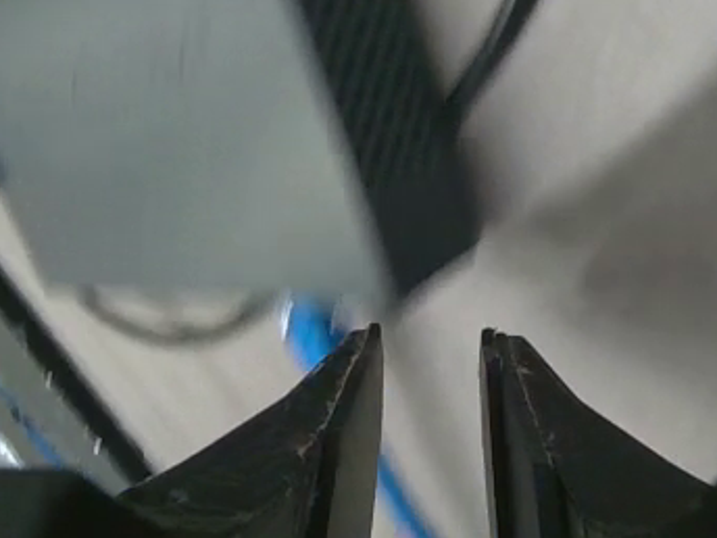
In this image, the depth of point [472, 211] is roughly 15.8 centimetres.
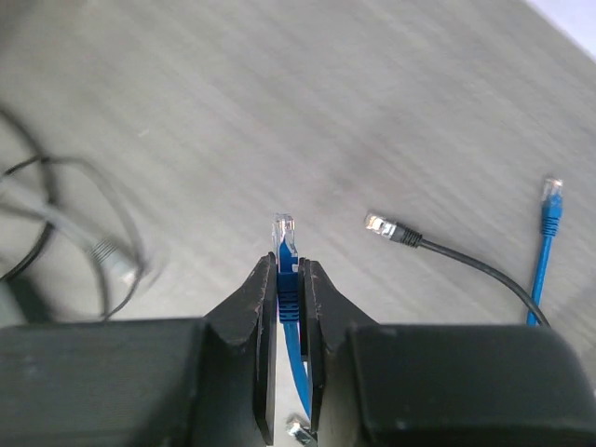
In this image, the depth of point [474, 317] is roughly 29.2 centimetres.
